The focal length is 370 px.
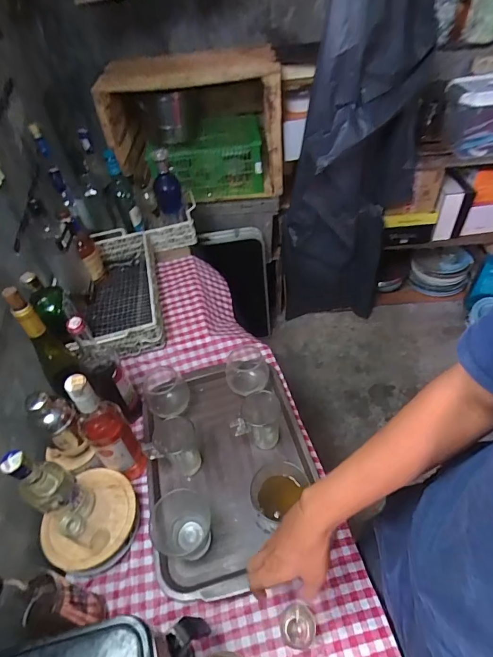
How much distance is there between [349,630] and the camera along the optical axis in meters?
0.537

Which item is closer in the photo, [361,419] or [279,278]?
[361,419]

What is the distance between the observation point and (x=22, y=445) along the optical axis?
632mm

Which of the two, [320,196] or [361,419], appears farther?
[361,419]

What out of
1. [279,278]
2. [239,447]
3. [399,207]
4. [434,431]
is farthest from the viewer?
[279,278]

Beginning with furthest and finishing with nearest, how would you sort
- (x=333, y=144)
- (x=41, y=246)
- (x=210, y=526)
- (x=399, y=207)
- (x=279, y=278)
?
(x=279, y=278), (x=399, y=207), (x=333, y=144), (x=41, y=246), (x=210, y=526)

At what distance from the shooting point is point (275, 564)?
1.527 feet

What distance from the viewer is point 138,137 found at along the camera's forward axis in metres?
1.275

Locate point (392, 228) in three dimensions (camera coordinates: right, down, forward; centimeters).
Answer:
(60.2, -41.5, 154.8)

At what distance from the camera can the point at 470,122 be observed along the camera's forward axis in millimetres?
1278

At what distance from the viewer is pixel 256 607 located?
55.8 cm

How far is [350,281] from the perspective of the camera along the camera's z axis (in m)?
1.756

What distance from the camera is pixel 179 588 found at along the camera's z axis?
0.578 m

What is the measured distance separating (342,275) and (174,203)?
3.069 ft

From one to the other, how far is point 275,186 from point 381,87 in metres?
0.433

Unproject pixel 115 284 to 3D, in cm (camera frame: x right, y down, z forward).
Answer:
(-36.0, -12.1, 103.0)

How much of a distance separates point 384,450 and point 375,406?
1.170 m

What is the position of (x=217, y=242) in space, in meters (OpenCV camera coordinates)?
(-0.107, -0.321, 1.401)

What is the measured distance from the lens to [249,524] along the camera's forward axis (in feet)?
2.100

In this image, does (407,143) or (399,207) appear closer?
(407,143)

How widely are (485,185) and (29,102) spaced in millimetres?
1623

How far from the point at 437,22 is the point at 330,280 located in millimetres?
975

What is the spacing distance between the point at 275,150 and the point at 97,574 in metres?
1.256
